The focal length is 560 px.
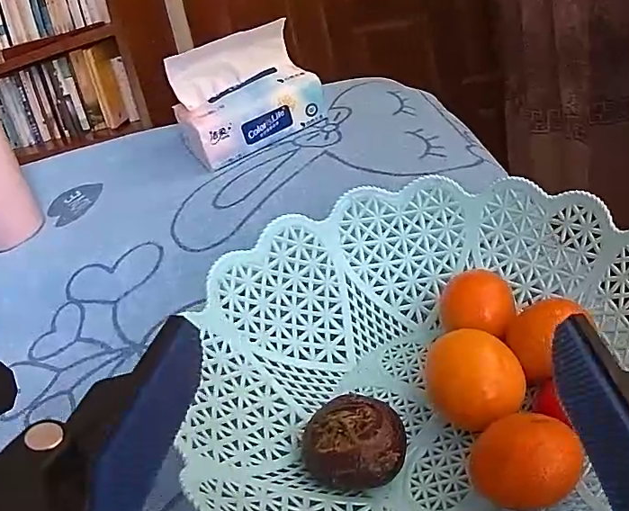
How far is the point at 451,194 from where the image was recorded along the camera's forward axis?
27.6 centimetres

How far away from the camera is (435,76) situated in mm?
1279

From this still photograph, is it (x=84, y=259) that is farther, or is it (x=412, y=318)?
(x=84, y=259)

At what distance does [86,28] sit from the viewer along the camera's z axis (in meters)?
1.17

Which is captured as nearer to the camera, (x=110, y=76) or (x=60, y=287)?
(x=60, y=287)

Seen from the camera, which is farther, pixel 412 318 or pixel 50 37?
pixel 50 37

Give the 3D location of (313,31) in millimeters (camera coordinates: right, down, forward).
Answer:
(-9, -543, 1274)

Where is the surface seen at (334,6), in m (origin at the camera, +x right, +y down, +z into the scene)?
(0.040, -0.594, 1.231)

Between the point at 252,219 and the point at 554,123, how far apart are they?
717mm

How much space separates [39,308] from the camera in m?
0.36

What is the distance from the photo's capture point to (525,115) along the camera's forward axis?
963 mm

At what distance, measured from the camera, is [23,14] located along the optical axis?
1.19m

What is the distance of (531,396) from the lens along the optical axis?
0.681 ft

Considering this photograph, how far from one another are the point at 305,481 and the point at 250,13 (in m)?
1.28

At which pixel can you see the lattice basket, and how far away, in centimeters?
(287, 273), 26.7 centimeters

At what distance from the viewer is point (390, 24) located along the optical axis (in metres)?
1.23

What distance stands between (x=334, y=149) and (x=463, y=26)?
94.2cm

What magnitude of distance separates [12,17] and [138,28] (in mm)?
388

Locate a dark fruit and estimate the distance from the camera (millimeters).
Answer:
(353,441), 194 millimeters
